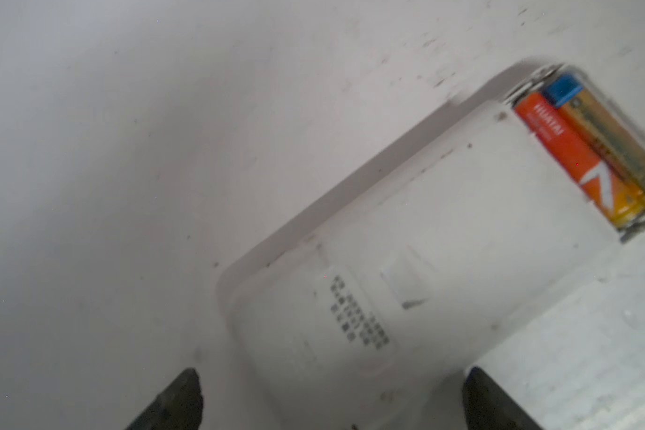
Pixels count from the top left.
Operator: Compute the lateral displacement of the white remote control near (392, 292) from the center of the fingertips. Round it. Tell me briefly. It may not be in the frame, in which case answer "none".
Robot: Approximately 2 centimeters right.
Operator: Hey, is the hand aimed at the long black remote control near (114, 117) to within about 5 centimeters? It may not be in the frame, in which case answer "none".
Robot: none
